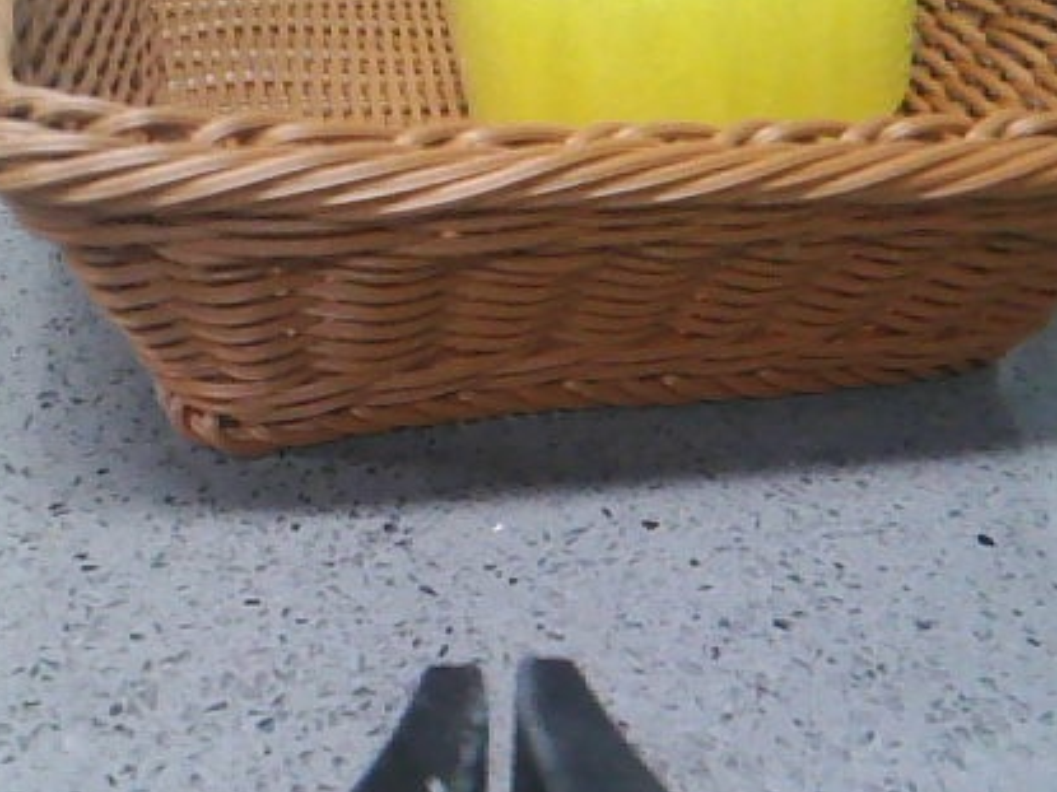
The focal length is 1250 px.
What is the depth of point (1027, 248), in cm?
21.4
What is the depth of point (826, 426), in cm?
24.2
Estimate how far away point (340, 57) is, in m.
0.36
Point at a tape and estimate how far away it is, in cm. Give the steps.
Location: (602, 8)
Edges: (452, 10), (913, 10)
Apparent span = 913 - 452 = 461 px
True span ≈ 10.1 cm
Distance from the camera = focal length × true span / apparent span = 1250 × 10.1 / 461 = 27.4 cm
